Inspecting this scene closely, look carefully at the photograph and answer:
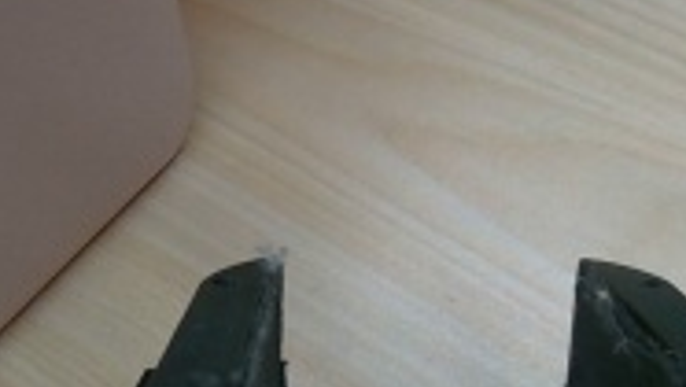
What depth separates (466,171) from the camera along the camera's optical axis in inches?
6.97

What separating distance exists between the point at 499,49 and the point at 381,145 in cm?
4.1

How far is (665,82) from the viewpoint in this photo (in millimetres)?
191

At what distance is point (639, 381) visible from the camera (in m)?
0.079

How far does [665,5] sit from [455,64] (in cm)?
5.8

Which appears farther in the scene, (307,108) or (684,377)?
(307,108)

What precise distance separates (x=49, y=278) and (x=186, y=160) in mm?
40

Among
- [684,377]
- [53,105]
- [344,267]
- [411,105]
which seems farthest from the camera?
[411,105]

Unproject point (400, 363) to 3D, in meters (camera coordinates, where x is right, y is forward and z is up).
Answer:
(0.011, 0.151, -0.033)

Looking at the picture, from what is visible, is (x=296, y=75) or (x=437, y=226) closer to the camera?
(x=437, y=226)

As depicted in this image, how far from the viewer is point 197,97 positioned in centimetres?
19.2

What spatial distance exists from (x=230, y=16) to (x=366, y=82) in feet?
0.135

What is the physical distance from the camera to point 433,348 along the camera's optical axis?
0.153 m

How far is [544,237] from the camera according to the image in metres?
0.166

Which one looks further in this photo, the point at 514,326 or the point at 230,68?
the point at 230,68

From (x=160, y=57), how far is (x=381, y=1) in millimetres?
69

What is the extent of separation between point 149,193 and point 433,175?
62 mm

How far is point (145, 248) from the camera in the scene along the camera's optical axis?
0.551ft

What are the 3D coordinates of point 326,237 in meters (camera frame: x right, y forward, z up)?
(-0.003, 0.168, -0.009)

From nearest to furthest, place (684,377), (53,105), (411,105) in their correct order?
(684,377), (53,105), (411,105)

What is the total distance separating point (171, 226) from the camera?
0.171 m

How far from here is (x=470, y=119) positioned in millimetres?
185

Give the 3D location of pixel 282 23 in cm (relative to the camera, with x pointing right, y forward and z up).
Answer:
(-1.5, 20.6, 4.2)
